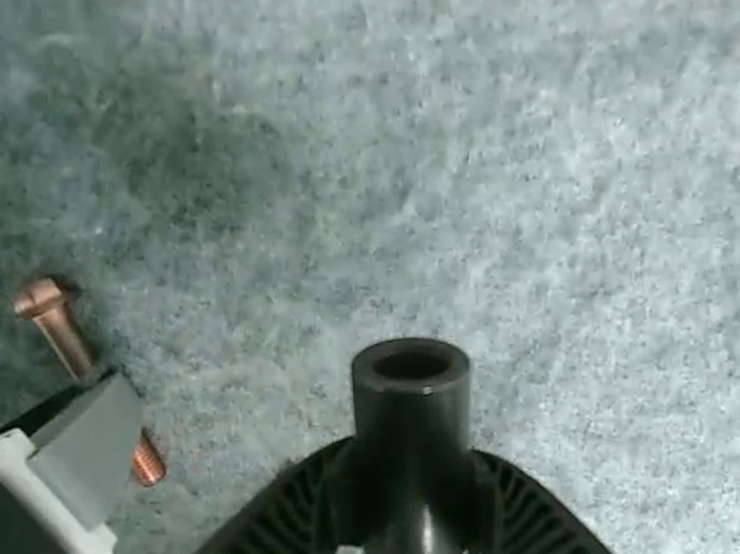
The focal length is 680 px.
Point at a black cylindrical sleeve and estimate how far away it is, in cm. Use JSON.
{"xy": [410, 410], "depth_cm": 10.4}
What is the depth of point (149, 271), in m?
0.212
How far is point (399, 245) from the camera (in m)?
0.204
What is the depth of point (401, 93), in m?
0.194
